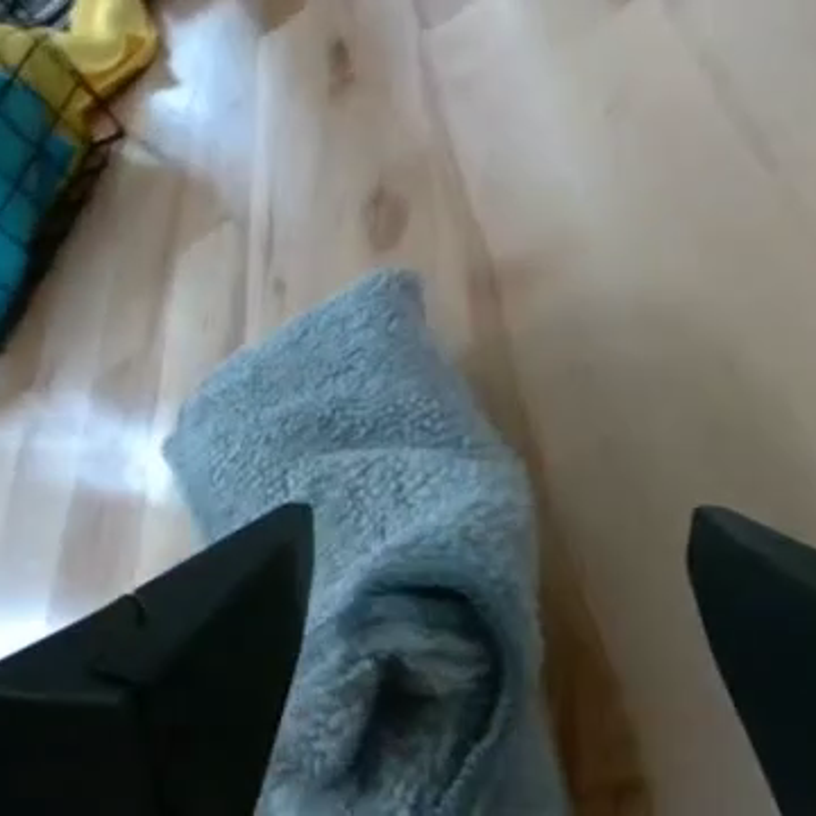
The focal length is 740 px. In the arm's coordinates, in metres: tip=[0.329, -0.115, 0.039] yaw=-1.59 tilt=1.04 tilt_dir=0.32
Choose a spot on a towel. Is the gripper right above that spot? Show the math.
Towel: at (377, 533)
Spot straight below the gripper: (641, 647)
Gap right in the picture ≈ -0.038 m
Gap up in the picture ≈ 0.018 m
Picture right, in the arm's axes = (cos(yaw), sin(yaw)) = (cos(-1.59), sin(-1.59)) = (-0.019, -1.000)
Picture up, in the arm's axes = (-sin(yaw), cos(yaw)) = (1.000, -0.019)
Move = gap right × picture right + gap up × picture up = -0.038 × (-0.019, -1.000) + 0.018 × (1.000, -0.019) = (0.019, 0.038) m
Target = tip + move = (0.329, -0.115) + (0.019, 0.038) = (0.348, -0.077) m
Distance to move = √(0.019² + 0.038²) = 0.042 m
Lined up (within 0.02 m)? 0.042 ≥ 0.02, so no
